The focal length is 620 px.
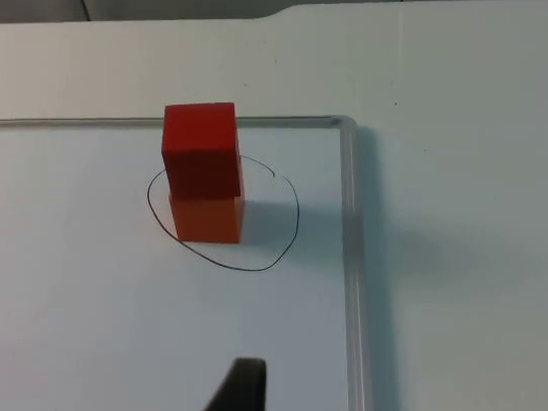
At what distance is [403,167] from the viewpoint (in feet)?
1.826

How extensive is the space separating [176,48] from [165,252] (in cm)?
30.4

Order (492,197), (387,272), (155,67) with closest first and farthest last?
(387,272), (492,197), (155,67)

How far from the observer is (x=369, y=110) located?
2.019 ft

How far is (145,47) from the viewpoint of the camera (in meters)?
0.713

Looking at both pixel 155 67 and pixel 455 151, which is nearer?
pixel 455 151

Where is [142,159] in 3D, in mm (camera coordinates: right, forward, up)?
(-119, 570, 41)

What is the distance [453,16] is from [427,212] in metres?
0.315

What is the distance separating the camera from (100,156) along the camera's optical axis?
0.576 meters

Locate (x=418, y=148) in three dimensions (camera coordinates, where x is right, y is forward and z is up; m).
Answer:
(0.134, 0.572, 0.052)

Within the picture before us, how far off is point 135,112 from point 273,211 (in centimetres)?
20.3

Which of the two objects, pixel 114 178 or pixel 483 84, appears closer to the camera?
pixel 114 178

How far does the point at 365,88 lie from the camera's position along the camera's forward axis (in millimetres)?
639

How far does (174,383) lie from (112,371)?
44 mm

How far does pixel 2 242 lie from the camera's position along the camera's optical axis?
1.672 feet

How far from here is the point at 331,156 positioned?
56.2 cm

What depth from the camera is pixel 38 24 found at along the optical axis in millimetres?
756

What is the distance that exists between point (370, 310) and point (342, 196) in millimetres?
114

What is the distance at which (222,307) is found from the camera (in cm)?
45.3

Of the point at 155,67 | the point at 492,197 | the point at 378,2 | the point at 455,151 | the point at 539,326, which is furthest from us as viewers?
the point at 378,2

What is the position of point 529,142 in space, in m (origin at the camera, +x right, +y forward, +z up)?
(0.234, 0.570, 0.058)

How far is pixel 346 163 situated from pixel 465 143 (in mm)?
115

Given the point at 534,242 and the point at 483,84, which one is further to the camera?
the point at 483,84
